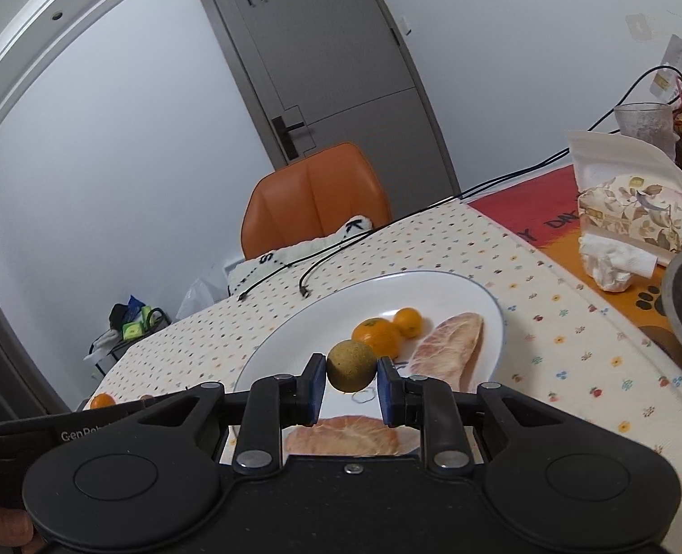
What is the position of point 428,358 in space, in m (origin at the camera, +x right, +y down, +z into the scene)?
(0.057, 0.053, 0.211)

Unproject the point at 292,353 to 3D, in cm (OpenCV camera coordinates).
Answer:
(-4.4, 6.8, 29.4)

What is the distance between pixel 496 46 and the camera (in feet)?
2.630

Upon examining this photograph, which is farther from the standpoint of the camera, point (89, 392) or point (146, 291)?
point (89, 392)

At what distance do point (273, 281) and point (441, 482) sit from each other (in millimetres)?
538

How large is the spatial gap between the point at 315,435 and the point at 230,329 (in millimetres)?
310

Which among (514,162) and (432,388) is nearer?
(432,388)

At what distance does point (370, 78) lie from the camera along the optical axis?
4.937 feet

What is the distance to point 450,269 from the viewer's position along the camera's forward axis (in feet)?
1.166

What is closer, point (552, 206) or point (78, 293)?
point (552, 206)

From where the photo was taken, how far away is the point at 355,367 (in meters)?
0.135

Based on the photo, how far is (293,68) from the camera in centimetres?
145.7

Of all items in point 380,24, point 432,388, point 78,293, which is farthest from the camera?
point 78,293

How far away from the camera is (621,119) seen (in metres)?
0.243

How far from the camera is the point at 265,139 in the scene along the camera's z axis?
1.580 m

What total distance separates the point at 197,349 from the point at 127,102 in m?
1.755

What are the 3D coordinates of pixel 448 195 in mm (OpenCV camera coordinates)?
(590, -454, 1759)

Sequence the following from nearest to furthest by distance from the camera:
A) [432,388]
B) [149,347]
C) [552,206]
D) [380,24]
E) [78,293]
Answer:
[432,388] → [552,206] → [149,347] → [380,24] → [78,293]

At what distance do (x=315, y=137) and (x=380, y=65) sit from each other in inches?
20.50

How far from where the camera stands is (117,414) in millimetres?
105

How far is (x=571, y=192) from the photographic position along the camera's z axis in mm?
393

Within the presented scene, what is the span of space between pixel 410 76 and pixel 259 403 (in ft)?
6.010

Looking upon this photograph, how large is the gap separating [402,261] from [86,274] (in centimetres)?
217.5
